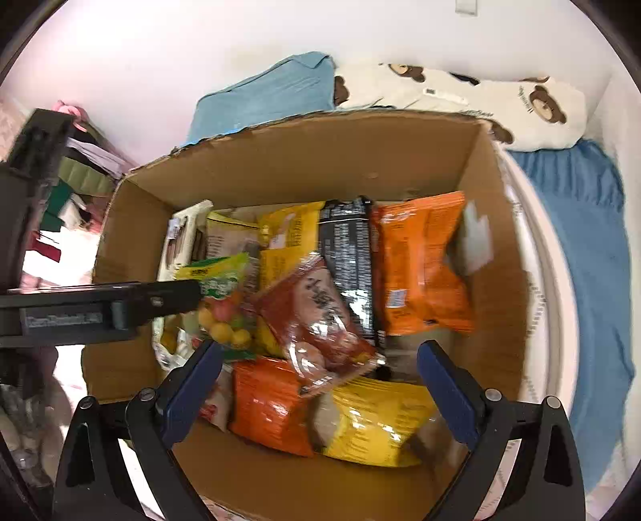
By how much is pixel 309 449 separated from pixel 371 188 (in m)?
0.25

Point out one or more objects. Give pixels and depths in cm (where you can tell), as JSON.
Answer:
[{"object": "blue sheet", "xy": [593, 257]}, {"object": "cardboard box", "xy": [289, 152], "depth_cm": 19.0}, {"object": "red-brown biscuit packet", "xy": [321, 321], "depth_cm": 19.0}, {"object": "green-yellow candy bag", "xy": [218, 297]}]

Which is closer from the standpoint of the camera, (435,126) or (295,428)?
(435,126)

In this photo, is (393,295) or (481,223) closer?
(481,223)

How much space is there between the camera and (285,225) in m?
0.23

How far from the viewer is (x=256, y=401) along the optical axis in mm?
200

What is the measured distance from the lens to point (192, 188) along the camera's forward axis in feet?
0.80

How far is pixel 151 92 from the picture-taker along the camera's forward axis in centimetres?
84.9

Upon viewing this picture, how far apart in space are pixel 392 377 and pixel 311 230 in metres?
0.15

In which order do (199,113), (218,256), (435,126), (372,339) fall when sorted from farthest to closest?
(199,113) → (218,256) → (372,339) → (435,126)

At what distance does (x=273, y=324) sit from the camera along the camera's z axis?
0.20 meters

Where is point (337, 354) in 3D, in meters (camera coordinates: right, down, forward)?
(0.015, 0.065, 0.182)

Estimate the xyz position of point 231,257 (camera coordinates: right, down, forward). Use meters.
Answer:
(-0.082, -0.012, 0.228)

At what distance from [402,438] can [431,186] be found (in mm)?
210

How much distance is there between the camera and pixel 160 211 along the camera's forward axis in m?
0.28

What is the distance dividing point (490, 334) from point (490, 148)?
0.396ft

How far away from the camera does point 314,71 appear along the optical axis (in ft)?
2.49

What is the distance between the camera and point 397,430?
0.15m
